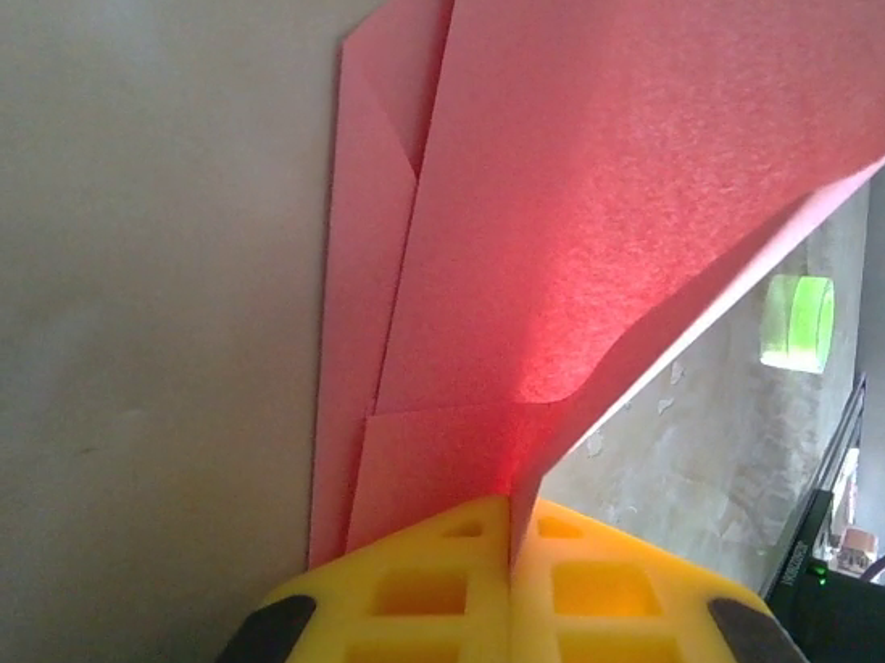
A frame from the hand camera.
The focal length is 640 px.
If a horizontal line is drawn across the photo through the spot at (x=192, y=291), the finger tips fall below it.
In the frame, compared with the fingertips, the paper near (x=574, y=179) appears higher.
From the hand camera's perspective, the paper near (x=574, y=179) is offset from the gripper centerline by 5 centimeters up.
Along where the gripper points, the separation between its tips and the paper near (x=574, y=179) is 2 centimeters.
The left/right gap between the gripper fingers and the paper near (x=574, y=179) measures 1 centimeter right.
